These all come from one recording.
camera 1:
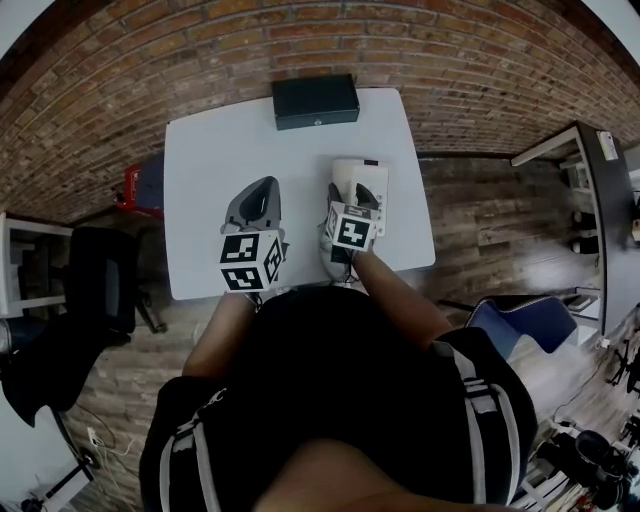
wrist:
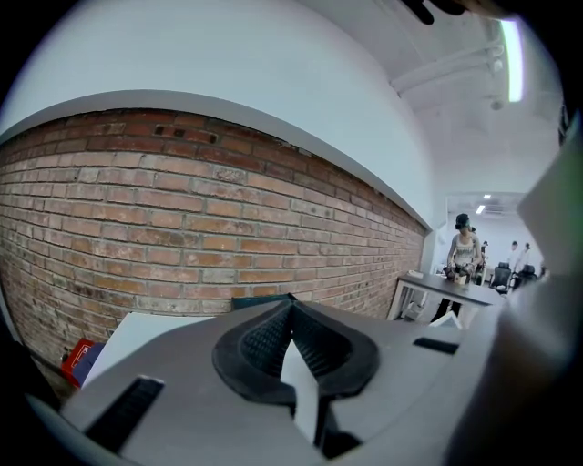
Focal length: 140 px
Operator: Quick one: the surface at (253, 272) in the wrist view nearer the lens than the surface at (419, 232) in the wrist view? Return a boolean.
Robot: true
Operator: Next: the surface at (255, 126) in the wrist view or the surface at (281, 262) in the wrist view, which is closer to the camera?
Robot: The surface at (255, 126) in the wrist view is nearer the lens.
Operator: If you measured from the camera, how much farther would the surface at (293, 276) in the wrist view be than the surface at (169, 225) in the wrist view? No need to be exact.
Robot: Something like 235 mm.
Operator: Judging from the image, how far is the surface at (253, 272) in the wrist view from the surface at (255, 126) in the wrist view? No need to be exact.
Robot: It comes to 525 mm.
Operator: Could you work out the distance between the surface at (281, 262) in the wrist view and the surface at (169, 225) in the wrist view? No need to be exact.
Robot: It's about 424 mm.
